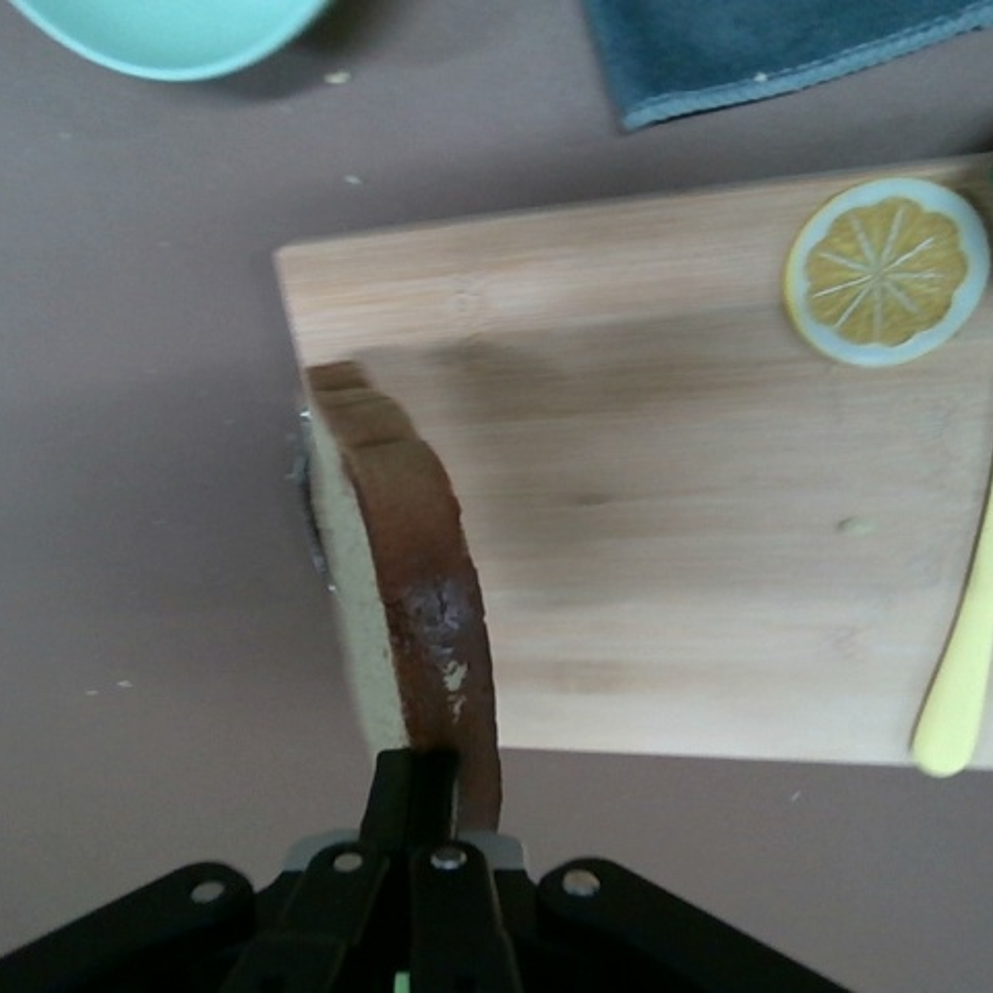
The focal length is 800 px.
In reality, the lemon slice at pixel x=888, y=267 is 5.9 cm wide.
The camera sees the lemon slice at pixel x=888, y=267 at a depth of 24.8 cm.
